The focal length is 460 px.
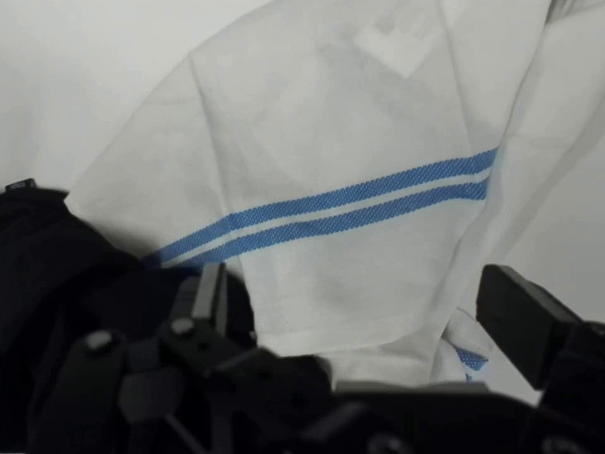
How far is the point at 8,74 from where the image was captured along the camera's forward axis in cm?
32.3

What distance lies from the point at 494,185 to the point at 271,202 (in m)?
0.12

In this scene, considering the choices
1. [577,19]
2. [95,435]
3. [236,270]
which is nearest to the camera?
[95,435]

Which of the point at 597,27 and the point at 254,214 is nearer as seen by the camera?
the point at 597,27

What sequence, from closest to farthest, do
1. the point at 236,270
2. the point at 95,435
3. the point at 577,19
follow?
the point at 95,435 < the point at 577,19 < the point at 236,270

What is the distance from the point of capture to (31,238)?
0.980ft

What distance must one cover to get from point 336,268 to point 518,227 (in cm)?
10.2

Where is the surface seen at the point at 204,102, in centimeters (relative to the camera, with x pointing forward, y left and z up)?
(28.6, 6.2, 7.8)

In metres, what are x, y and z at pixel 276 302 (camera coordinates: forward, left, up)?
(0.278, 0.016, -0.046)

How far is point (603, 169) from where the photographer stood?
0.26 m

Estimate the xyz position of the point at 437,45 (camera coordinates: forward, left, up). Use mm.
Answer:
(241, -68, 92)

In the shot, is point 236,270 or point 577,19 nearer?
point 577,19

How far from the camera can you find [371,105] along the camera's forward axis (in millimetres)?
260

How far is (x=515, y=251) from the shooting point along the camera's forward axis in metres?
0.27

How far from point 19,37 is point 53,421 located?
1.090ft

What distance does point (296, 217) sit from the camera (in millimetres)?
280

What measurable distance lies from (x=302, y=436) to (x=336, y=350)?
0.634 feet

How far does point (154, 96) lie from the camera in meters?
0.29

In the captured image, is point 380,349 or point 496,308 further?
point 380,349

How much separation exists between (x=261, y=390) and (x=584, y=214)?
237 millimetres

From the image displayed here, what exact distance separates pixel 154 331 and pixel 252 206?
0.10 m

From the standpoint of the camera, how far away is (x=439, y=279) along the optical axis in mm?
261

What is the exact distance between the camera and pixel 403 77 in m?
0.25
